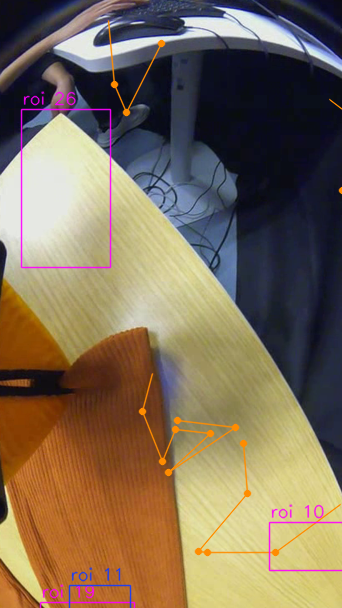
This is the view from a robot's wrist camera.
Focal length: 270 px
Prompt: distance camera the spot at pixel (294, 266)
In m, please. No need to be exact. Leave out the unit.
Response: 0.78

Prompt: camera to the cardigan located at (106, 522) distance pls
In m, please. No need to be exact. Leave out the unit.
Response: 0.11

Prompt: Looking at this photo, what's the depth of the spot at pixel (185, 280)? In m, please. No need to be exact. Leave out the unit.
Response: 0.13

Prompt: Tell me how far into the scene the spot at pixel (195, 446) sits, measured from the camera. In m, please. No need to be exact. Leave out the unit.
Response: 0.12

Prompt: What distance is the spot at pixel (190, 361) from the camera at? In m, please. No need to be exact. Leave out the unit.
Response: 0.13

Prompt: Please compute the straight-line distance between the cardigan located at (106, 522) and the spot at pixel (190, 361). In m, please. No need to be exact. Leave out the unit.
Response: 0.11

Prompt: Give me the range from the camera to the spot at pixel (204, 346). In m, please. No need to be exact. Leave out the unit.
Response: 0.13

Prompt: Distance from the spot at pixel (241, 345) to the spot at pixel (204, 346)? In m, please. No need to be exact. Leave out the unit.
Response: 0.02

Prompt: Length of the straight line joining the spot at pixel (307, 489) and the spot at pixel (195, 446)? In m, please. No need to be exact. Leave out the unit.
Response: 0.09

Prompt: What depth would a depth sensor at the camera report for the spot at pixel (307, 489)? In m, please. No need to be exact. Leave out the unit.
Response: 0.11

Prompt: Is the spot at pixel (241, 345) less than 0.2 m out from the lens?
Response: yes

